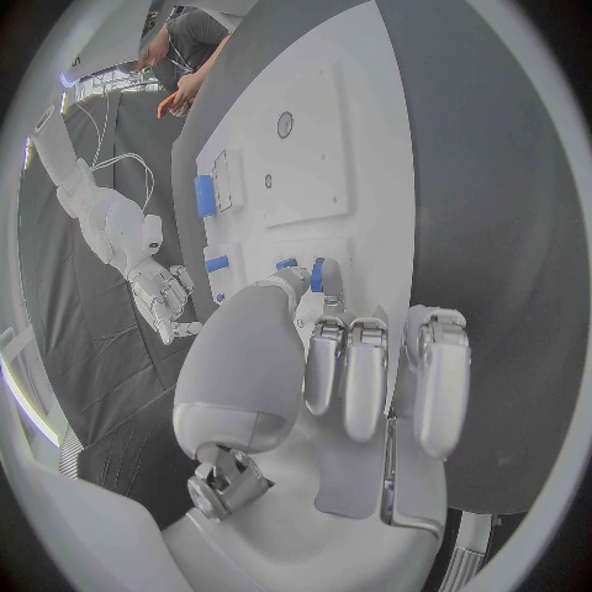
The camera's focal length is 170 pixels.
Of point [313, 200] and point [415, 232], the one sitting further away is point [313, 200].
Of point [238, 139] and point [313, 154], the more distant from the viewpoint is point [238, 139].
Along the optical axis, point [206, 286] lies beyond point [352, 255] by 29.5 centimetres.
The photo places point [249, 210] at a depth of 20.5 centimetres.
